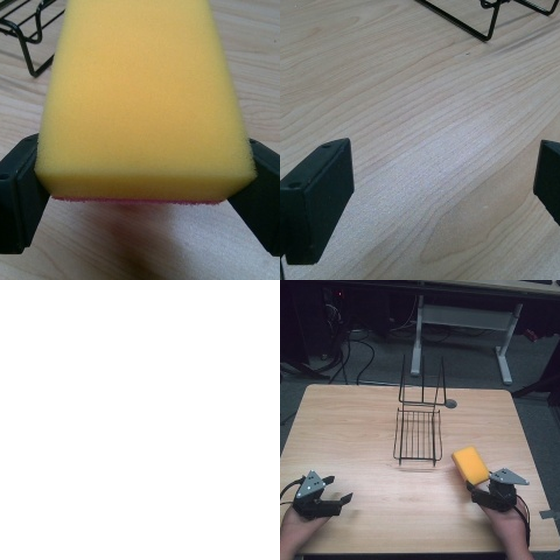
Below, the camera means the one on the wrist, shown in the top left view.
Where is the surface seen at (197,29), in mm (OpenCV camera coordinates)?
(22, -44, 102)

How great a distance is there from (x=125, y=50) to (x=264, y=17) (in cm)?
24.8

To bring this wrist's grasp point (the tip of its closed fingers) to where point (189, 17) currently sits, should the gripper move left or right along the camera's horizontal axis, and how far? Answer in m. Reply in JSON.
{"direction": "right", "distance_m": 0.023}

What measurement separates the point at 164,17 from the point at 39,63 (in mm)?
142

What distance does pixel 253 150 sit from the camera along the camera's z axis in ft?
0.282

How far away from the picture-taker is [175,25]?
0.102 meters

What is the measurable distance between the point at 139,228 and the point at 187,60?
0.284 feet

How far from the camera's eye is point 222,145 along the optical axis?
0.080 meters

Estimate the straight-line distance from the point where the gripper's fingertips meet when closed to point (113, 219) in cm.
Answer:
4.4

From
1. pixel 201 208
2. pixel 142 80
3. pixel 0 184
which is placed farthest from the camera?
pixel 201 208

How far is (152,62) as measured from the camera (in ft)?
0.301

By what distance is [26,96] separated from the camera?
18.5cm

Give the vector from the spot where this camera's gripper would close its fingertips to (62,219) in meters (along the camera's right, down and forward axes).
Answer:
(-0.039, 0.036, 0.019)

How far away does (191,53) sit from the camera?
3.77 inches

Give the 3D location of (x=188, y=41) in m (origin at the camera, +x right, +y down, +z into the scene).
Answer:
(0.018, -0.038, 0.099)

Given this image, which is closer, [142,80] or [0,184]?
[0,184]

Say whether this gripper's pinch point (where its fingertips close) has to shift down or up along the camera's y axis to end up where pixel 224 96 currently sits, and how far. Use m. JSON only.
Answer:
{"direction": "up", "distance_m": 0.021}

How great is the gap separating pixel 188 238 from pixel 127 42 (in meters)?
0.099

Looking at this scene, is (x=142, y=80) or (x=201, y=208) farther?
(x=201, y=208)

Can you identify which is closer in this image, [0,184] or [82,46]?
[0,184]

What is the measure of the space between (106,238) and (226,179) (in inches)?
3.03

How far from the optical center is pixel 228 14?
0.279 metres

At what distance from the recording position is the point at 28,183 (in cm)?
7.0

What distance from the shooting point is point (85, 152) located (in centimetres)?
7.4

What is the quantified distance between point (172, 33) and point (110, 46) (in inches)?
0.99

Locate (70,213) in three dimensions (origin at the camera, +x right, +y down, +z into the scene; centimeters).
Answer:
(-3.8, 4.0, 13.4)

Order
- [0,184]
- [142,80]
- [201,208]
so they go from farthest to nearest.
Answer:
[201,208], [142,80], [0,184]
